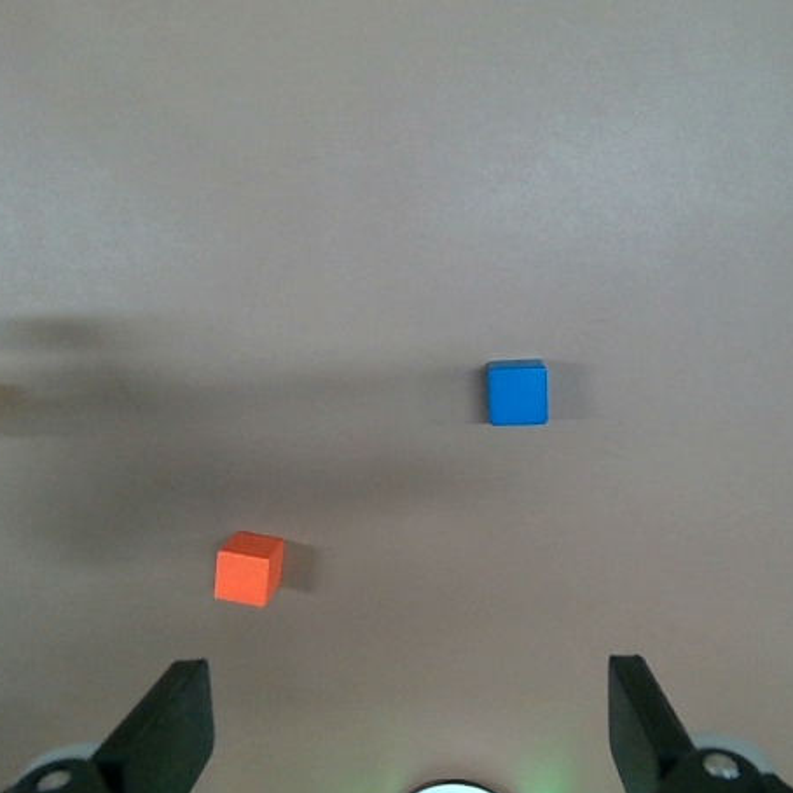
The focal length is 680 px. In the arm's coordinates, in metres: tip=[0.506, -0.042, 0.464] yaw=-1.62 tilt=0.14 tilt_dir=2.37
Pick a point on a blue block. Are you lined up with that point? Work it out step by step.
Blue block: pixel (517, 383)
Going straight down, the gripper lands at: (485, 375)
Offset right in the image ≈ 0.029 m
Offset up in the image ≈ 0.000 m
Image right, in the arm's axes = (cos(yaw), sin(yaw)) = (cos(-1.62), sin(-1.62)) = (-0.049, -0.999)
Image up, in the arm's axes = (-sin(yaw), cos(yaw)) = (0.999, -0.049)
Move = offset right × image right + offset up × image up = 0.029 × (-0.049, -0.999) + 0.000 × (0.999, -0.049) = (-0.001, -0.029) m
Goal = tip + move = (0.506, -0.042) + (-0.001, -0.029) = (0.505, -0.071) m
Length of the move = √((-0.001)² + (-0.029)²) = 0.029 m
Lined up (within 0.02 m)? 0.029 ≥ 0.02, so no
